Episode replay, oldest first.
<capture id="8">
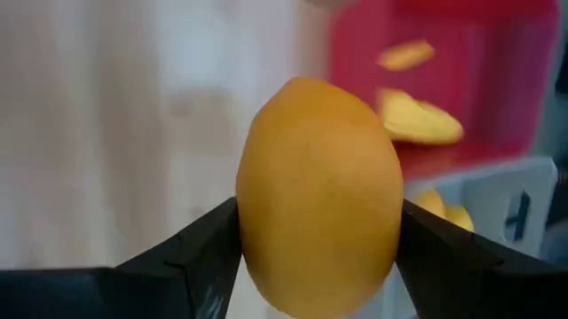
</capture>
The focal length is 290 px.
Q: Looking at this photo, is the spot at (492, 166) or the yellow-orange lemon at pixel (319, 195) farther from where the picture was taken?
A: The spot at (492, 166)
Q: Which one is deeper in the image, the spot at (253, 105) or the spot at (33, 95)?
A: The spot at (253, 105)
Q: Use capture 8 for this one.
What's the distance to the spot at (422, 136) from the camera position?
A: Around 23.6 centimetres
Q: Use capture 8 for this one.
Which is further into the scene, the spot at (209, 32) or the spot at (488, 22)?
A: The spot at (488, 22)
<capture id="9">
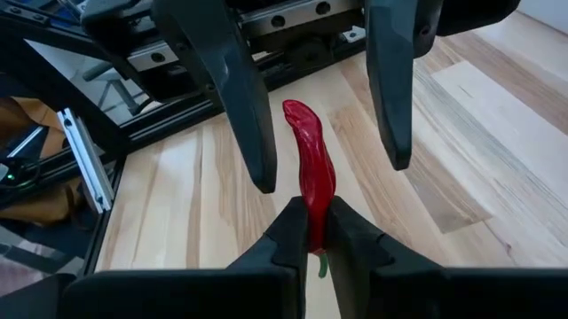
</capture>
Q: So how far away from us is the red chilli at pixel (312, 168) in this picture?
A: Around 9.4 centimetres
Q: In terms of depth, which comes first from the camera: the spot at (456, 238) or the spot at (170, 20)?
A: The spot at (170, 20)
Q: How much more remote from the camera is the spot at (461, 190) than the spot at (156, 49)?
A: Around 11.3 centimetres
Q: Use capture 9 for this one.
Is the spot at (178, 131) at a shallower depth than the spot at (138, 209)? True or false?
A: False
